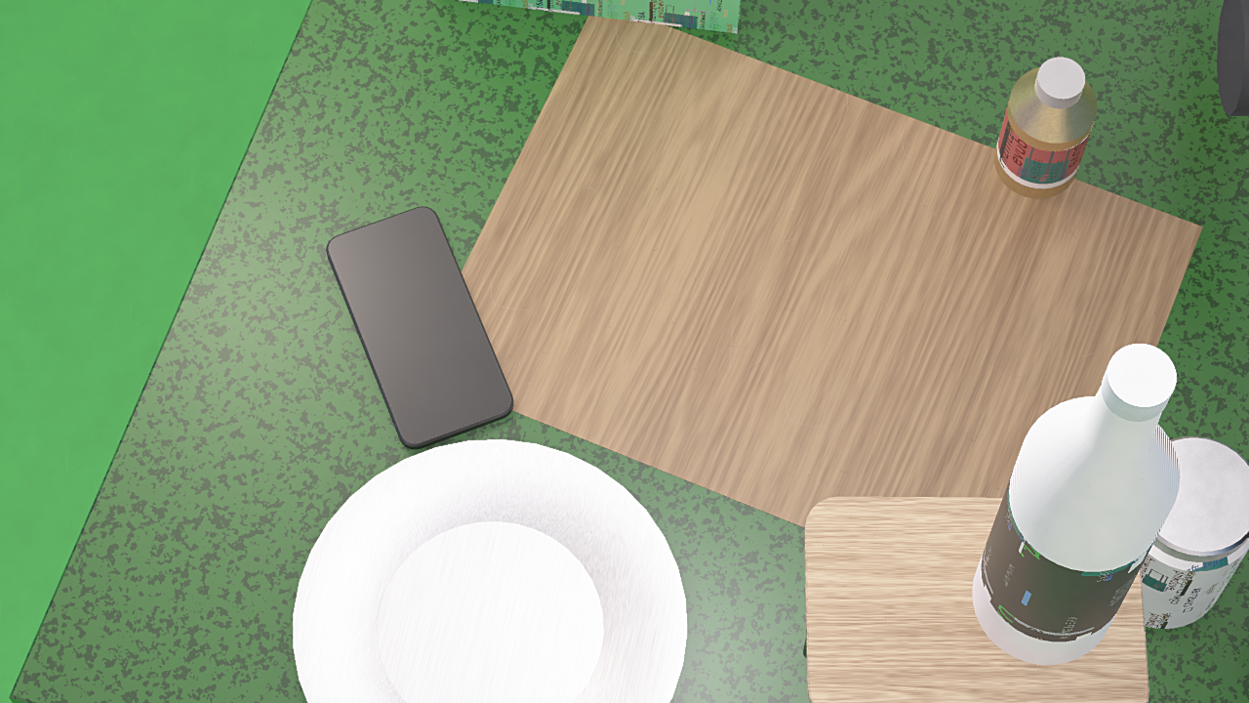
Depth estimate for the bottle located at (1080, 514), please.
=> 130 centimeters
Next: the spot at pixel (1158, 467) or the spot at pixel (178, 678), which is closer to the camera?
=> the spot at pixel (1158, 467)
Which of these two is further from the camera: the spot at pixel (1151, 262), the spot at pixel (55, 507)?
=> the spot at pixel (55, 507)
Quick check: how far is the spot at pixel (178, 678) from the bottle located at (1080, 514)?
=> 66 centimeters
